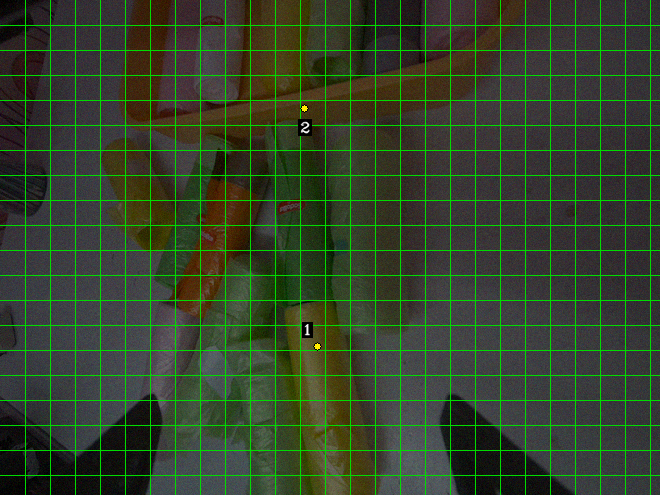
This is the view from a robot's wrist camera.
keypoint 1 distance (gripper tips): 12.4 centimeters
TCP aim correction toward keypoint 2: Right by 0.1 centimeters / up by 7.4 centimeters
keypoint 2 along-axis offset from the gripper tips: 18.9 centimeters
